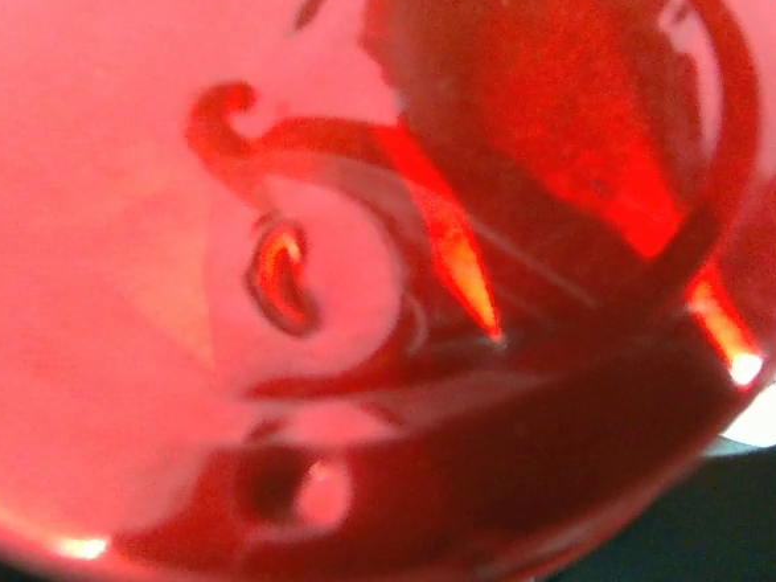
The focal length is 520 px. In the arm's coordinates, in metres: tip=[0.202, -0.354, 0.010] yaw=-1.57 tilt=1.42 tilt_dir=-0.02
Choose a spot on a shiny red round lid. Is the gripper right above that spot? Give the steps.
Shiny red round lid: pixel (397, 257)
Going straight down, the gripper lands at: (389, 342)
Error right in the picture ≈ 0.002 m
Error up in the picture ≈ 0.029 m
Picture right, in the arm's axes = (cos(yaw), sin(yaw)) = (cos(-1.57), sin(-1.57)) = (0.001, -1.000)
Picture up, in the arm's axes = (-sin(yaw), cos(yaw)) = (1.000, 0.001)
Move = error right * picture right + error up * picture up = 0.002 * (0.001, -1.000) + 0.029 * (1.000, 0.001) = (0.029, -0.002) m
New position = tip + move = (0.202, -0.354) + (0.029, -0.002) = (0.231, -0.356) m
Distance to move = sqrt(0.029^2 + (-0.002)^2) = 0.029 m
Lined up (within 0.02 m)? 0.029 >= 0.02, so no
